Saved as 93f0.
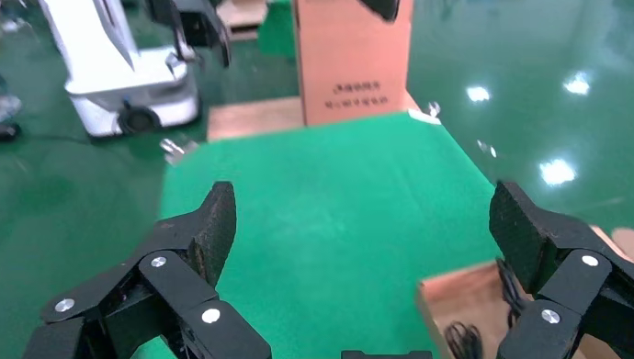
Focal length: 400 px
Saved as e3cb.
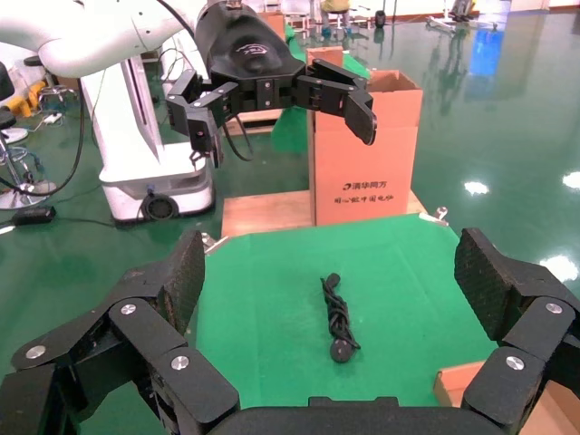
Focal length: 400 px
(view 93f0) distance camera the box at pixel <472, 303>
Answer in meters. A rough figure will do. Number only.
0.5
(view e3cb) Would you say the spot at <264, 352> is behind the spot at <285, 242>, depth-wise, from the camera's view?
no
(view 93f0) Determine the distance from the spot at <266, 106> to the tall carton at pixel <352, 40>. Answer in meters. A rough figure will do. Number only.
0.9
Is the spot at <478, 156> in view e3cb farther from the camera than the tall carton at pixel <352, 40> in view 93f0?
yes
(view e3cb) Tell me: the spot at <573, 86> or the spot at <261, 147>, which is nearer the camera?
spot at <261, 147>
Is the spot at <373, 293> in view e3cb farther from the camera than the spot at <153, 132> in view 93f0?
no
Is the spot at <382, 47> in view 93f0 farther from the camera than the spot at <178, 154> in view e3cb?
no
